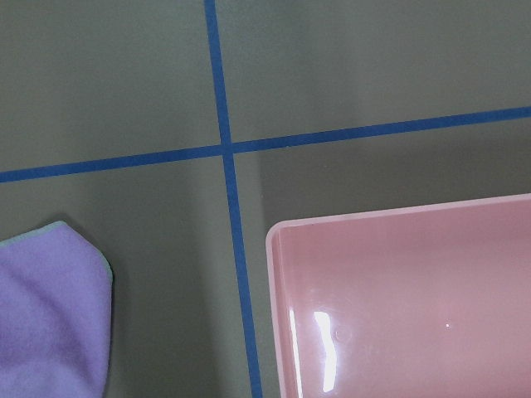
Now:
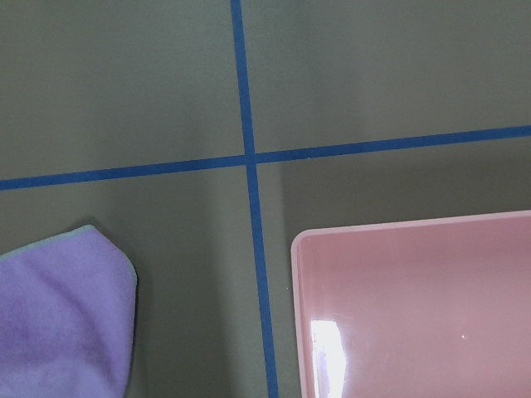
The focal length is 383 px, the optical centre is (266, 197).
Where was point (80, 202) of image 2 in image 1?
[50, 198]
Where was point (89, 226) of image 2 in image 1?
[60, 222]
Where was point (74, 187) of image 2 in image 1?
[44, 182]
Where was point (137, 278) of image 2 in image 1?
[112, 274]
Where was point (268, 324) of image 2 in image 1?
[249, 318]
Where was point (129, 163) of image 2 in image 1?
[100, 156]
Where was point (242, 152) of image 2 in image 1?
[218, 142]
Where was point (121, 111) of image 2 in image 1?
[91, 101]
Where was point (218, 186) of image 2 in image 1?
[194, 178]
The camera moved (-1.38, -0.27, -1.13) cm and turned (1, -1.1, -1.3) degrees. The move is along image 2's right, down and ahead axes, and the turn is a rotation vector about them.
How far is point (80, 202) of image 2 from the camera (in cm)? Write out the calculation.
In image 1: (50, 198)
Lens distortion: small
Corrected for the turn = (50, 198) rotated by (-1, 1.1, 1.3) degrees = (60, 200)
Disparity in x = 60 - 80 = -20 px
Pixels from centre = 60 - 266 = -206 px
Depth = (focal length · move right - pixels from centre · move ahead) / disparity = (383 · (-1.38) - (-206) · (-1.13)) / (-20) = (-528.54 - 232.78) / (-20) = -761.32 / (-20) = 38.1 cm
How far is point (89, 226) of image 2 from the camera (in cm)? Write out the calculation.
In image 1: (60, 222)
Lens distortion: small
Corrected for the turn = (60, 222) rotated by (-1, 1.1, 1.3) degrees = (69, 224)
Disparity in x = 69 - 89 = -20 px
Pixels from centre = 69 - 266 = -197 px
Depth = (focal length · move right - pixels from centre · move ahead) / disparity = (383 · (-1.38) - (-197) · (-1.13)) / (-20) = (-528.54 - 222.61) / (-20) = -751.15 / (-20) = 37.6 cm
